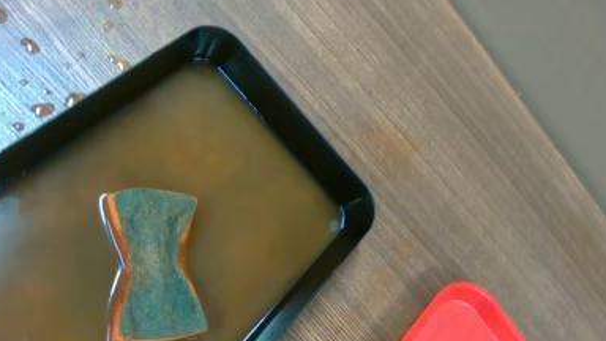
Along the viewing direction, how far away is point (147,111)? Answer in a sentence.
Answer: Point (147,111) sits about 364 mm away.
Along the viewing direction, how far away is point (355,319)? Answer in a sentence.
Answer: Point (355,319) sits about 390 mm away.
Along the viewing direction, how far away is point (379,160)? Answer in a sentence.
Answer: Point (379,160) sits about 451 mm away.
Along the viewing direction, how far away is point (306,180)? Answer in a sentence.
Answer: Point (306,180) sits about 402 mm away.
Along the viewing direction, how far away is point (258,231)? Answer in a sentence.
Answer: Point (258,231) sits about 371 mm away.
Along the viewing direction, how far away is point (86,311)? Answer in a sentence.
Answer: Point (86,311) sits about 307 mm away.
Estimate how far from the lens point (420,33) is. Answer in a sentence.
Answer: Point (420,33) sits about 526 mm away.
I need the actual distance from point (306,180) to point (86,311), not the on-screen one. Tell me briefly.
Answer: Just about 180 mm.
